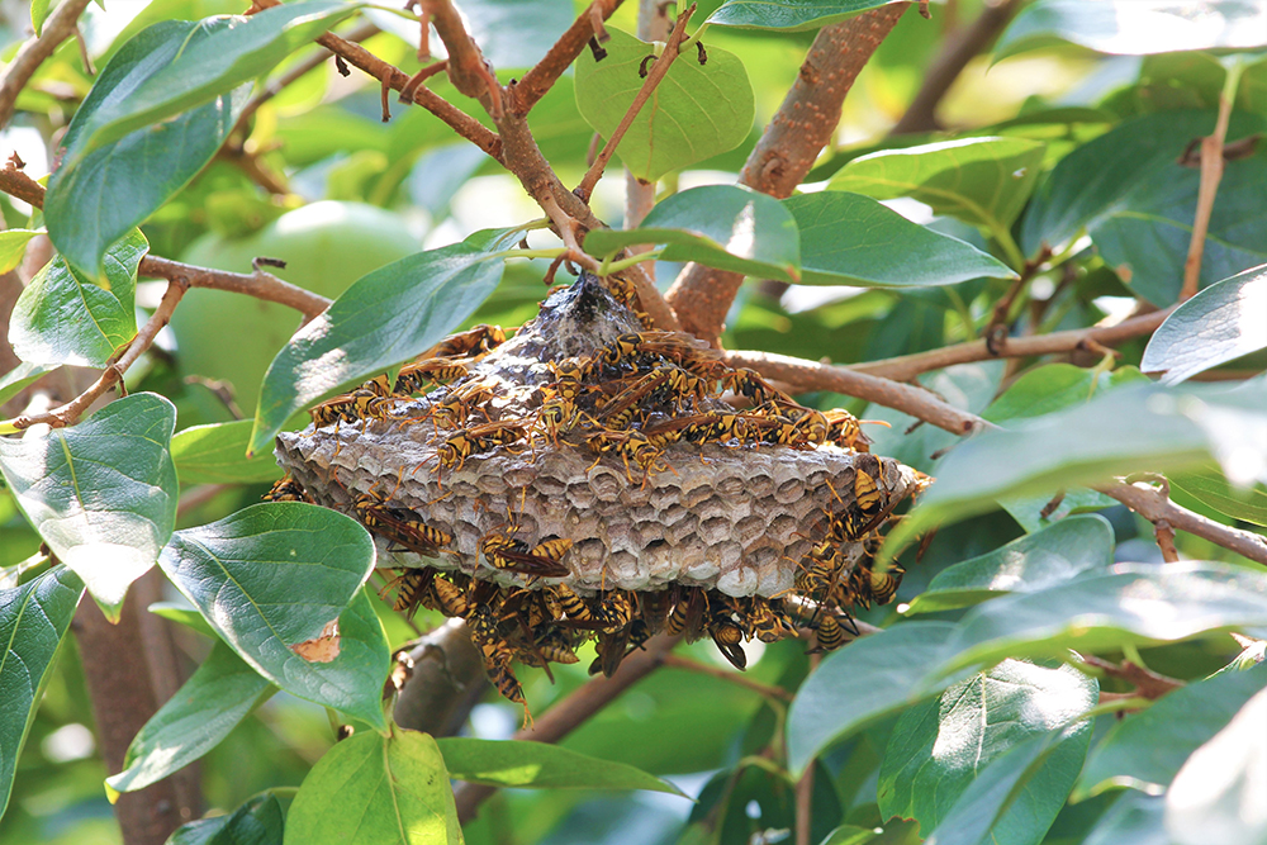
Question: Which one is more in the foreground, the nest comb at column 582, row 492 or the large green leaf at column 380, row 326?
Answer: The nearer one is the large green leaf.

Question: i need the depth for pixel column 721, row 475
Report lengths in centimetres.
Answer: It's 34.4 cm away.

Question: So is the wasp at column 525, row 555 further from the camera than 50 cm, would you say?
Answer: no

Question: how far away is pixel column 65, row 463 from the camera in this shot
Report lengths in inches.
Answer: Roughly 11.7 in.

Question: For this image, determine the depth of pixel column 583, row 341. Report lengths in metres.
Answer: The camera is 0.371 m from pixel column 583, row 341.

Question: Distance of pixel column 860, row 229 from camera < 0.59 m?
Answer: yes

